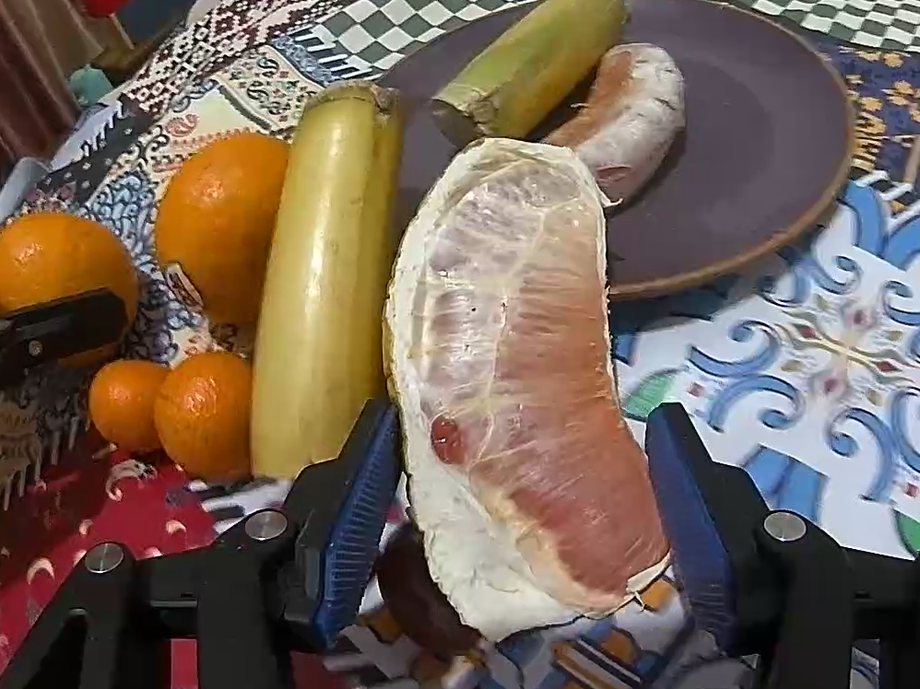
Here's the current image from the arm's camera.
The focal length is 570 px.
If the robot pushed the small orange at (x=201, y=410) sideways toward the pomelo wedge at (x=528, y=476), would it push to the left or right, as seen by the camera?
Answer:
Right.
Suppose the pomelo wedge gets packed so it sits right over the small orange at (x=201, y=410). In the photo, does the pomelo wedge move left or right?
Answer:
Left.
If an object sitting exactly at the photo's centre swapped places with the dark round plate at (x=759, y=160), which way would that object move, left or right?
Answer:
Right.
